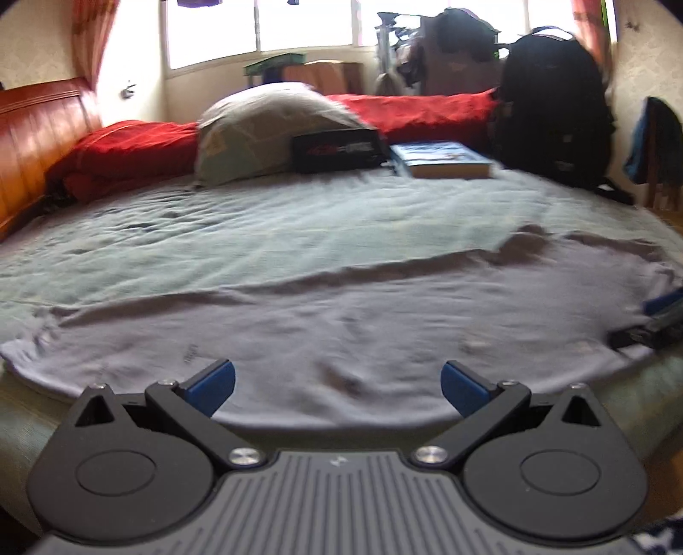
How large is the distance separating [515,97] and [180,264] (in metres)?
0.826

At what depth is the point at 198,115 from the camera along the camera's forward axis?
82.71 inches

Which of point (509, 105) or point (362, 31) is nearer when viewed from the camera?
point (509, 105)

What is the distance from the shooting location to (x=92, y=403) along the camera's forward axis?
0.225 feet

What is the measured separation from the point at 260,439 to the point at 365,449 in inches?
2.24

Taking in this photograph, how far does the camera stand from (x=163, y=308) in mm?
248

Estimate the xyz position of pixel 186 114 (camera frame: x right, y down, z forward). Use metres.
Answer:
(-1.229, -1.404, 2.085)

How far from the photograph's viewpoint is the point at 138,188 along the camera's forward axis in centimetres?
71.8

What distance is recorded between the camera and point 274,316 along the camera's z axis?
0.239 m

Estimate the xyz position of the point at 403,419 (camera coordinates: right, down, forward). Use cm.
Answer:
(3.6, 7.2, 16.1)

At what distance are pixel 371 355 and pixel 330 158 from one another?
1.788 feet

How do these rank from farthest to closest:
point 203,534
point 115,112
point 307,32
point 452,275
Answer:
point 307,32 → point 115,112 → point 452,275 → point 203,534

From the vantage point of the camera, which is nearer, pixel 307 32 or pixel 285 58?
pixel 285 58

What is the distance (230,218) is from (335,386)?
35.3 centimetres

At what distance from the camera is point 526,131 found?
627 millimetres

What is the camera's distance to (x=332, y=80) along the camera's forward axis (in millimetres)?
1578

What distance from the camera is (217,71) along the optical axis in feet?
6.391

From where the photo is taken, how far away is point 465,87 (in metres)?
1.568

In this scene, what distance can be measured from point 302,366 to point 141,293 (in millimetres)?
202

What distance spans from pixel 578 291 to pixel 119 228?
0.680m

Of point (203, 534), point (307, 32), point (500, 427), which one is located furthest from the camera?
point (307, 32)

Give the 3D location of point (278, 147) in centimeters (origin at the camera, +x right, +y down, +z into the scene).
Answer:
(-13.1, -31.1, 65.1)

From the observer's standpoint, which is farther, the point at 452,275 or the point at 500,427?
the point at 452,275
